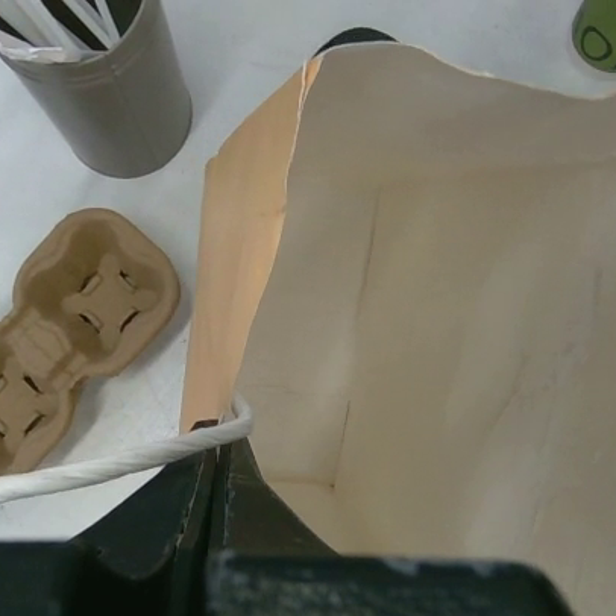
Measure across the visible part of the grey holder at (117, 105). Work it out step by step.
Real size ~ 9.4 cm
Opposite edges: (54, 124), (178, 62)
Size in the image = sqrt((178 - 54)**2 + (124 - 62)**2) = 139 px
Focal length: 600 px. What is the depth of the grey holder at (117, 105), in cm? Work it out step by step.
Depth = focal length * real size / size in the image = 600 * 9.4 / 139 = 40.6 cm
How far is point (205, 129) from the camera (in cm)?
47.6
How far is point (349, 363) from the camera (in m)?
0.222
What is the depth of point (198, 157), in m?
0.475
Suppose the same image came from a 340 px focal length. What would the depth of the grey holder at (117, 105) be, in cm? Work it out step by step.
Depth = focal length * real size / size in the image = 340 * 9.4 / 139 = 23.0 cm
